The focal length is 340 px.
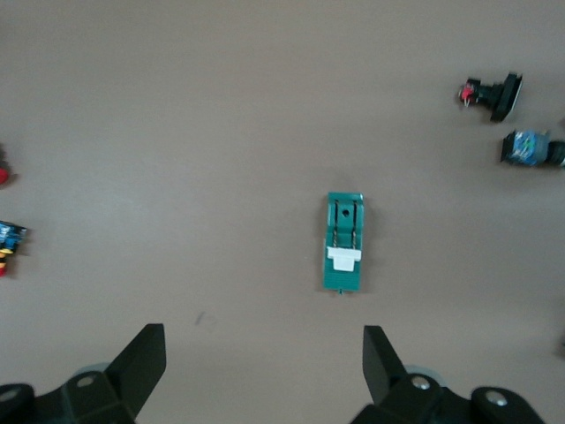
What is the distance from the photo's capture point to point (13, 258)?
0.483 metres

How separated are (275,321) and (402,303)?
0.527ft

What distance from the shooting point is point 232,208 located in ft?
1.515

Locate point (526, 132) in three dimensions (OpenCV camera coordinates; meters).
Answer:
(0.291, -0.100, 0.408)

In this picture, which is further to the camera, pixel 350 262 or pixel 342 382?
pixel 342 382

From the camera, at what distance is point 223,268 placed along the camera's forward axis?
45.3 centimetres

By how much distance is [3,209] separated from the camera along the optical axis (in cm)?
49.4

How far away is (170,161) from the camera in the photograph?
478 mm

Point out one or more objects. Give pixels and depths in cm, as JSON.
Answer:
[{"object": "switch", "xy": [344, 241], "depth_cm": 40.7}]

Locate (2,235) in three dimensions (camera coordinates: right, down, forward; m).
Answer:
(-0.383, 0.026, 0.459)

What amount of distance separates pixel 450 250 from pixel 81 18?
63.0cm

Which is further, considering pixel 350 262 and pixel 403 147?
pixel 403 147

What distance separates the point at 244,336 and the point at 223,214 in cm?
16.3

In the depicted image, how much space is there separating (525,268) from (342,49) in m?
0.372

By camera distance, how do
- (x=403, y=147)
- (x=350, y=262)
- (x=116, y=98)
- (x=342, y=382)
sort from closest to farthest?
(x=350, y=262) < (x=342, y=382) < (x=403, y=147) < (x=116, y=98)

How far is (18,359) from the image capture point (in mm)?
465

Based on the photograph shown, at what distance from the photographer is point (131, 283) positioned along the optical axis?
1.519 feet

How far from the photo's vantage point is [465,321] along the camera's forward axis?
0.416 meters
